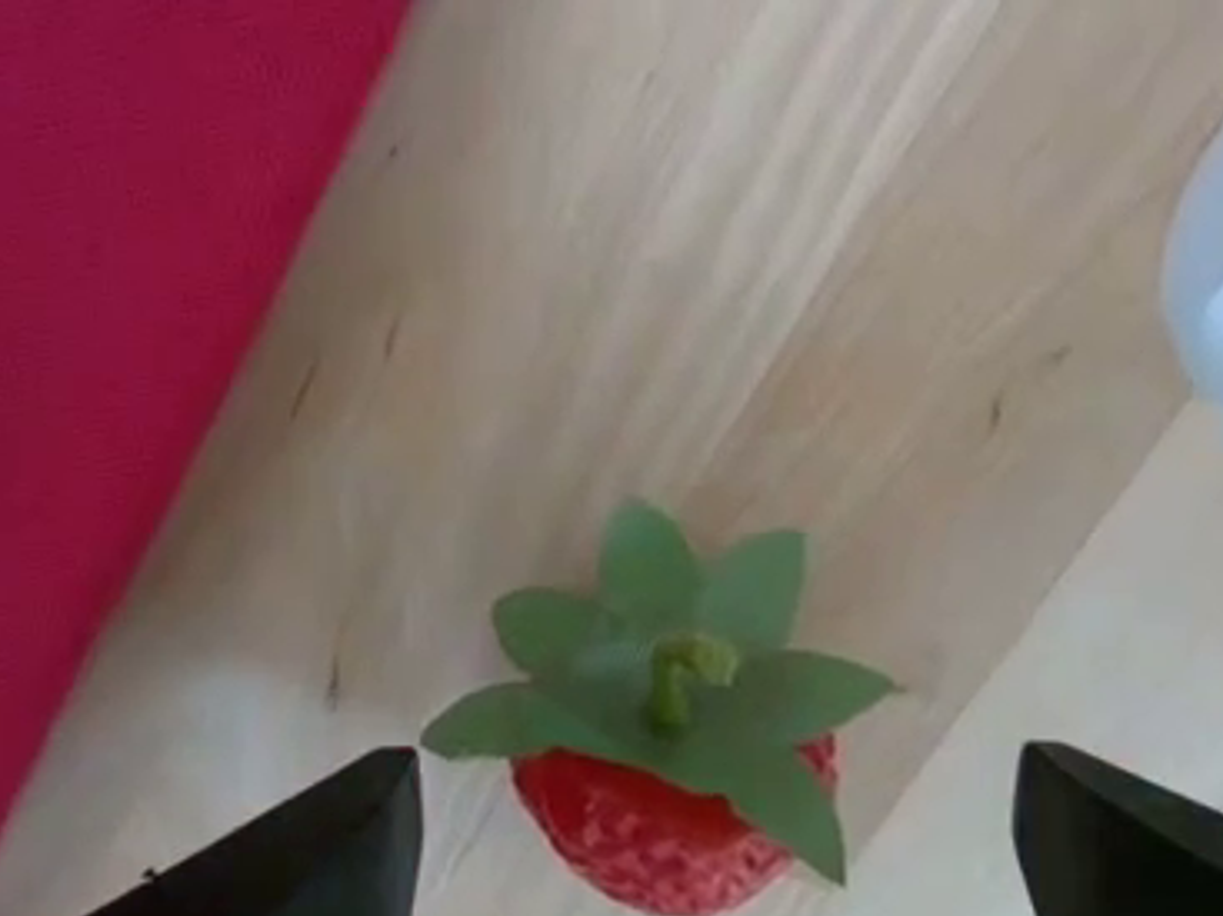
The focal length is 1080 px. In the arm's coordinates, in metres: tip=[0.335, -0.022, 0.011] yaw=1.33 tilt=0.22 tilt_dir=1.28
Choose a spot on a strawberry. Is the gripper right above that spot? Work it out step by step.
Strawberry: at (674, 741)
Going straight down, the gripper lands at: (714, 787)
Offset right in the image ~ -0.007 m
Offset up in the image ~ 0.011 m
Image right, in the arm's axes = (cos(yaw), sin(yaw)) = (cos(1.33), sin(1.33)) = (0.238, 0.971)
Image up, in the arm's axes = (-sin(yaw), cos(yaw)) = (-0.971, 0.238)
Move = offset right * image right + offset up * image up = -0.007 * (0.238, 0.971) + 0.011 * (-0.971, 0.238) = (-0.012, -0.004) m
Target = tip + move = (0.335, -0.022) + (-0.012, -0.004) = (0.323, -0.026) m
Distance to move = sqrt((-0.012)**2 + (-0.004)**2) = 0.013 m
Lined up (within 0.02 m)? 0.013 < 0.02, so yes
